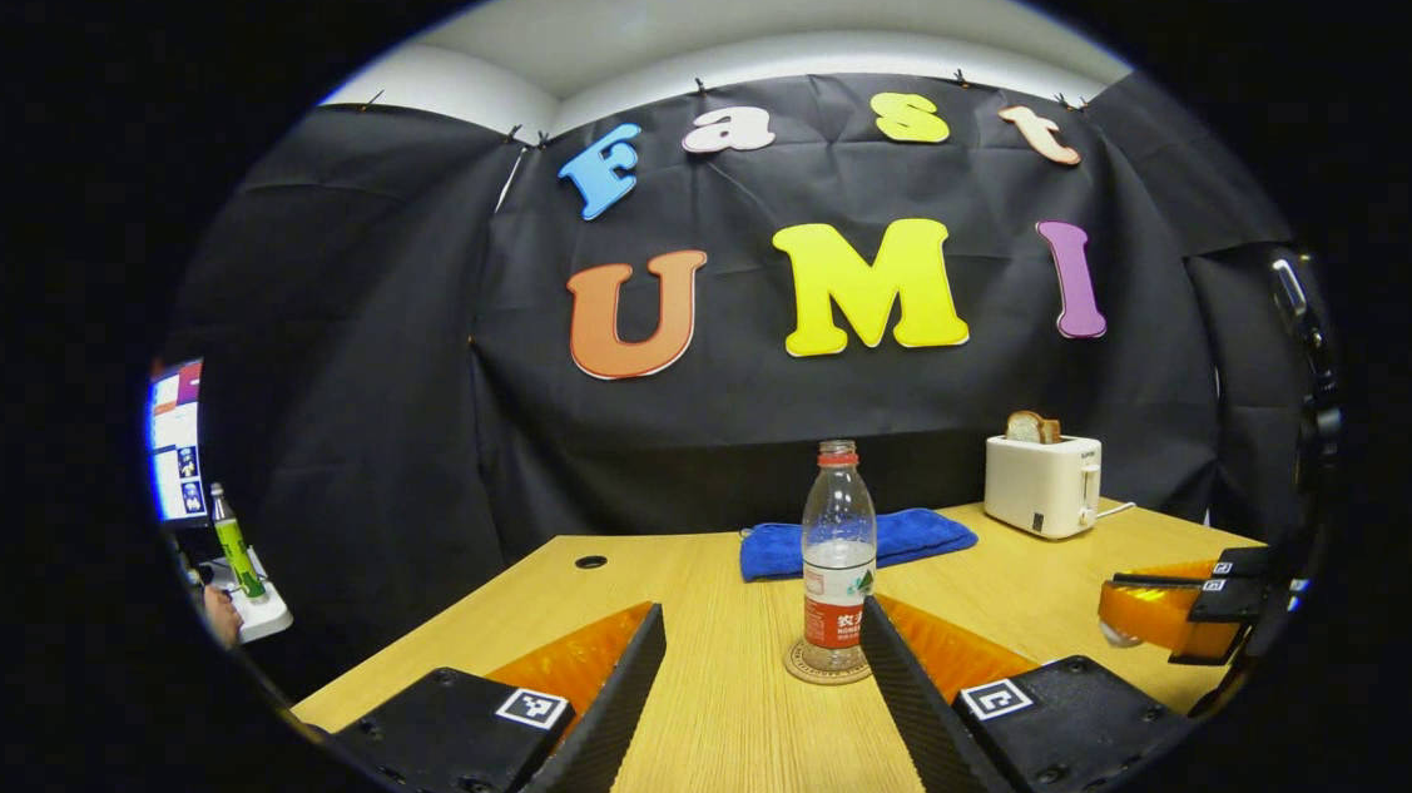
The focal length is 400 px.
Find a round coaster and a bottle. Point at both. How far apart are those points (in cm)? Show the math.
Round coaster: pixel (797, 667), depth: about 27.5 cm
Bottle: pixel (836, 523), depth: about 26.4 cm
Difference in the image plane: about 14.8 cm
Depth difference = 27.5 - 26.4 = 1.1 cm
Total distance = sqrt(difference in the image plane^2 + depth difference^2) = sqrt(14.8^2 + 1.1^2) = 14.8 cm
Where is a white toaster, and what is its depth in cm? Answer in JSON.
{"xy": [1043, 475], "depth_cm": 46.5}
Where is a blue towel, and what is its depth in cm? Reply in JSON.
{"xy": [920, 535], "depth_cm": 50.7}
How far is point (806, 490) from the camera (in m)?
0.664
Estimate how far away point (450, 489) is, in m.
0.576
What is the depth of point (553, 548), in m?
0.594
